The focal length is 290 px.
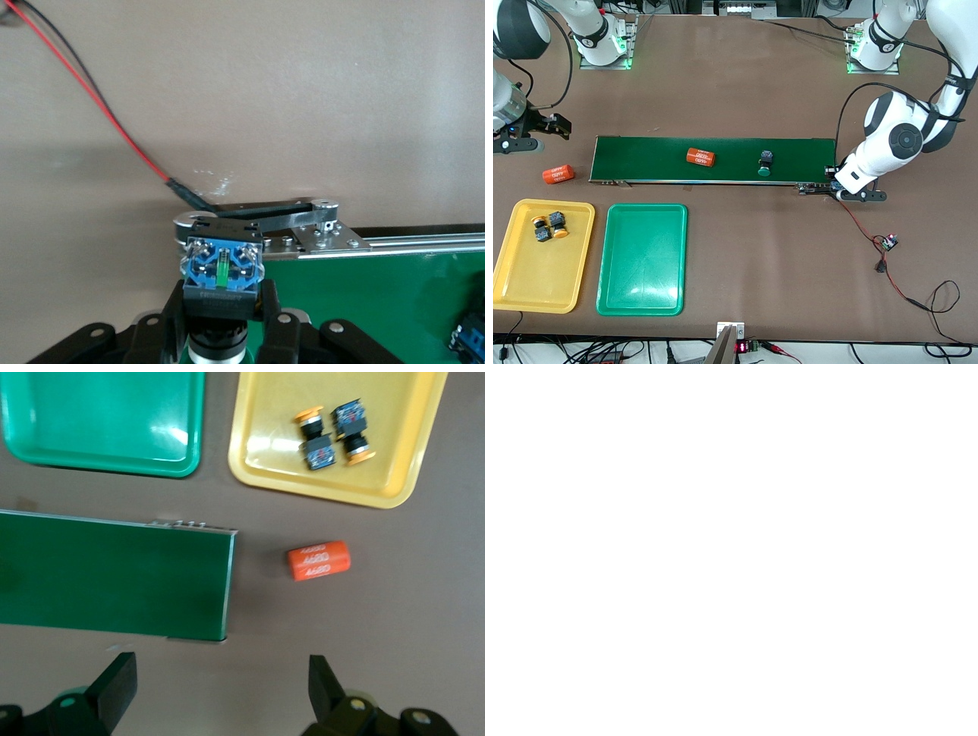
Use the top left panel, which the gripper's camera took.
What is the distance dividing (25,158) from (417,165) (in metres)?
0.336

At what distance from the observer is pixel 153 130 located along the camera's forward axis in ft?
0.774

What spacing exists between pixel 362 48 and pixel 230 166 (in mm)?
147

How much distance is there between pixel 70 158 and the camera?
0.766 ft

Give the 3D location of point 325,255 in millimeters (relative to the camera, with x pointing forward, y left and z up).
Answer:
(203, -56, -48)

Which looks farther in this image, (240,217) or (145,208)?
(145,208)

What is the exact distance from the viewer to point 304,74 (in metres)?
0.240

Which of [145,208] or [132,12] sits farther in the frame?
[145,208]

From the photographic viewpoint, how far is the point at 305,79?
241 mm

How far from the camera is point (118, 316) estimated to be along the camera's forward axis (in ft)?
0.886

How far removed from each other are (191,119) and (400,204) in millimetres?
208

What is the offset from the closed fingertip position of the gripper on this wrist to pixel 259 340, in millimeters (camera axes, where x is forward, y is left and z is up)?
(49, -21, -52)

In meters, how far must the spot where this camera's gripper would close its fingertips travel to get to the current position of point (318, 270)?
0.073

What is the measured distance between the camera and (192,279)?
0.131 meters

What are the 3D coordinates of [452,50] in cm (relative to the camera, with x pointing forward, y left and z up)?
(24.9, -17.8, 11.5)

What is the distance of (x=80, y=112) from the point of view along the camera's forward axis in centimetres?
22.6

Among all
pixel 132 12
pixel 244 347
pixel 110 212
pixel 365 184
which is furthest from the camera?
pixel 365 184

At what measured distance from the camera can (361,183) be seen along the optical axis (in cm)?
26.7

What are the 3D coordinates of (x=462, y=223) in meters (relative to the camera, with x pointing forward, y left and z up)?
(0.290, -0.217, -0.039)

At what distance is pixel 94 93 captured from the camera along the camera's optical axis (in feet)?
0.736

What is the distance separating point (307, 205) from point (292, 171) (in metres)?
0.036

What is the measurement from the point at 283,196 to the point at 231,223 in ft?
0.401

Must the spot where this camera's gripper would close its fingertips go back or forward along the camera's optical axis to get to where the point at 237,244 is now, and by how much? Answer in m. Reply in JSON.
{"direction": "back", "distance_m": 0.037}

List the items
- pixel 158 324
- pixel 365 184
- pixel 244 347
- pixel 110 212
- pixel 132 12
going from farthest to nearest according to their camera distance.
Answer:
pixel 365 184 > pixel 110 212 > pixel 132 12 > pixel 244 347 > pixel 158 324

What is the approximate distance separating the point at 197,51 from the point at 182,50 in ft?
0.036

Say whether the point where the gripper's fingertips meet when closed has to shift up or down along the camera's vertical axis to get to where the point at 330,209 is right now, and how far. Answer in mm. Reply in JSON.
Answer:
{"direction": "up", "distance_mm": 44}

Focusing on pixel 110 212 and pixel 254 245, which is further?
pixel 110 212
